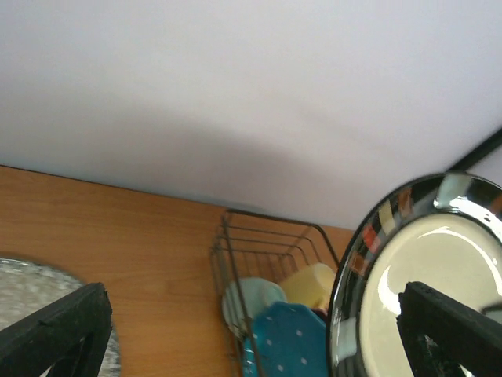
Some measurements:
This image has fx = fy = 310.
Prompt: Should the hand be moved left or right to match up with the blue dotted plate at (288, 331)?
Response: right

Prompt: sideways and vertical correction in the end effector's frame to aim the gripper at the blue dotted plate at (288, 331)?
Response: To line the gripper up with the blue dotted plate at (288, 331) in its own frame, it should move 0.050 m right and 0.279 m down.

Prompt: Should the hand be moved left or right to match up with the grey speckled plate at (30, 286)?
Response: left

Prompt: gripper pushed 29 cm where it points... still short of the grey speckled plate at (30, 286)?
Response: nope

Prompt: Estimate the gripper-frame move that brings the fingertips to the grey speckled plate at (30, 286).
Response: Shift 0.279 m left, 0.199 m down and 0.221 m forward.

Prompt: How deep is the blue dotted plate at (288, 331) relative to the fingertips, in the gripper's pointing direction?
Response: Around 0.226 m forward.

